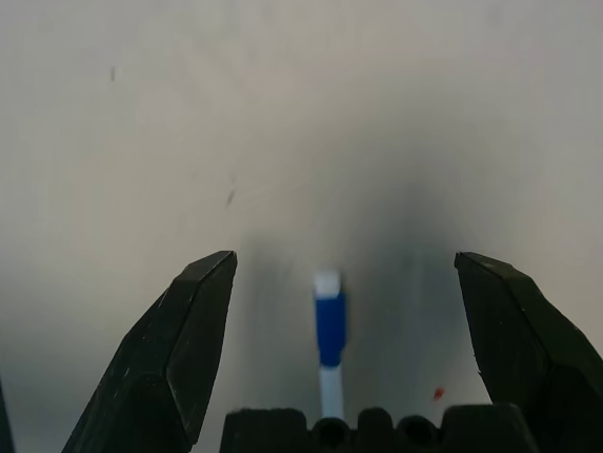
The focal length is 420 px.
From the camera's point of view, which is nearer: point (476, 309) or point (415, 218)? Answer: point (476, 309)
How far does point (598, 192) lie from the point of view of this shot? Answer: 16 cm
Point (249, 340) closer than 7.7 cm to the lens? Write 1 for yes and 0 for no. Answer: 0
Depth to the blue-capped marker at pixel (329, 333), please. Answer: 17 cm
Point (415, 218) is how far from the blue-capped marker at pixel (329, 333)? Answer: 6 cm
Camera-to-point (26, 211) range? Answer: 15 cm
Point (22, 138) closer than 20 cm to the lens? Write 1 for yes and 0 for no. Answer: 1
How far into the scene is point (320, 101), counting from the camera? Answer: 15 cm
